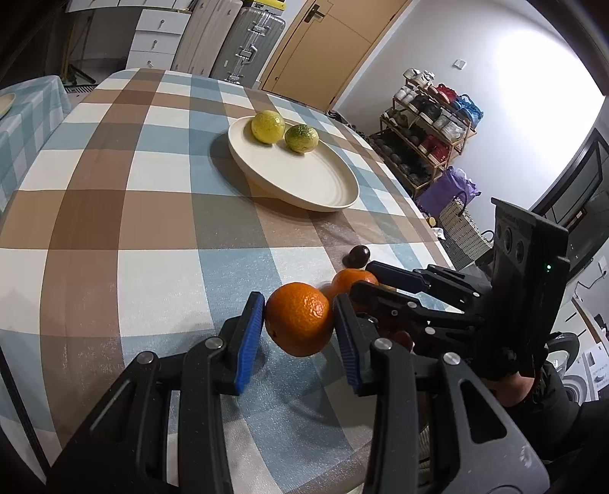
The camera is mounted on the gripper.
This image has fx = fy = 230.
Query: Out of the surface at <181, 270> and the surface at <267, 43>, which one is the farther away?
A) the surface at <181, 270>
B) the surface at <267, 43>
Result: B) the surface at <267, 43>
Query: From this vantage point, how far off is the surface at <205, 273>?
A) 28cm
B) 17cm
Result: B) 17cm
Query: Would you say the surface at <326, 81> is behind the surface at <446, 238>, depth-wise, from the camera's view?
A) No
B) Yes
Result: B) Yes
